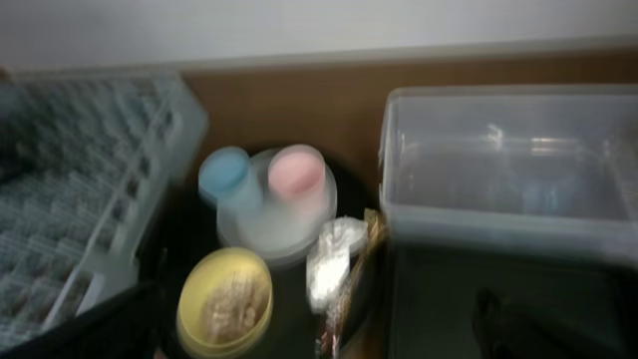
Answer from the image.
the napkin at column 329, row 248 side relative to gripper (left/right): Right.
remaining fingertip advance to the napkin at column 329, row 248: 26.2 cm.
